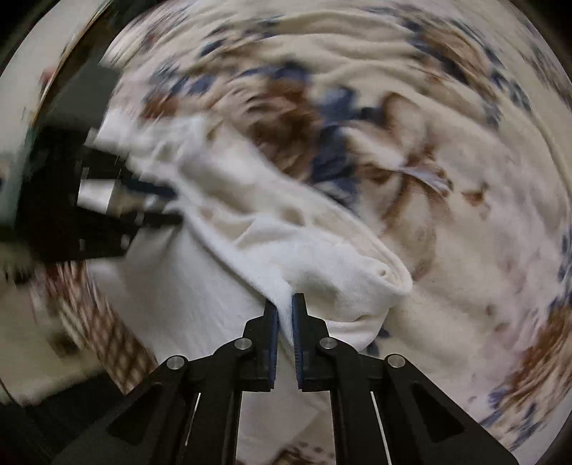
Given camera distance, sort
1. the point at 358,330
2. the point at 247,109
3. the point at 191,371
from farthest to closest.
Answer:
the point at 247,109 > the point at 358,330 > the point at 191,371

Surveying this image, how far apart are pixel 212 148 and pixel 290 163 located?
0.068 meters

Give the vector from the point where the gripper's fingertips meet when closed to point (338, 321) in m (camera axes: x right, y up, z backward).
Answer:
(0.033, -0.013, -0.001)

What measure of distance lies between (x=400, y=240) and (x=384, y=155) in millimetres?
66

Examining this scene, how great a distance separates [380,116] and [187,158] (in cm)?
17.1

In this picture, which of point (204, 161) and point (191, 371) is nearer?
point (191, 371)

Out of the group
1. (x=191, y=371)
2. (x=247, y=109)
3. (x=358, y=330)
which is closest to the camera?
(x=191, y=371)

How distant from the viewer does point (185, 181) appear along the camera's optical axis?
0.174 meters

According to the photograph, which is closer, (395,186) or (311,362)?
(311,362)

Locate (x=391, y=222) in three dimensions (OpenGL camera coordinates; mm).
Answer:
(79, 15, -149)

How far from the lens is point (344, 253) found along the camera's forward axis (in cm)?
13.1

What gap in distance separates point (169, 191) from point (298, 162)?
0.115 metres

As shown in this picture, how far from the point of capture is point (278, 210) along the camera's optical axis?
154 mm

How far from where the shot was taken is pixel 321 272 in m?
0.127

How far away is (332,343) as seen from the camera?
0.072 meters

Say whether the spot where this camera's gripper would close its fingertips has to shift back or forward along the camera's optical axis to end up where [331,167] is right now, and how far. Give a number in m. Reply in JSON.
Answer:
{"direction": "forward", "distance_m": 0.034}

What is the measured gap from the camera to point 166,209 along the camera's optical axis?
0.561 ft

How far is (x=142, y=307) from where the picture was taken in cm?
18.9

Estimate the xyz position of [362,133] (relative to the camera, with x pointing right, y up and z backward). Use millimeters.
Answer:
(63, 87, -155)

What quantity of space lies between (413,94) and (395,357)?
0.201 metres

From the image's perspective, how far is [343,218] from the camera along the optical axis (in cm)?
14.0

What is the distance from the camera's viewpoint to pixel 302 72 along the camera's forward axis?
0.172 meters

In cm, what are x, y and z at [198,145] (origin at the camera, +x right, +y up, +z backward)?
(-7.6, 8.6, -17.3)

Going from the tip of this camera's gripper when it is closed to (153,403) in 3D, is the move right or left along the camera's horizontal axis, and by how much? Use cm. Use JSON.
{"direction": "left", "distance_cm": 4.1}

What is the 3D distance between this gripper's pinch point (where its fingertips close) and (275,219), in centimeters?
5.6

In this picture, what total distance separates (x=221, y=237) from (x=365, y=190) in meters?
0.111
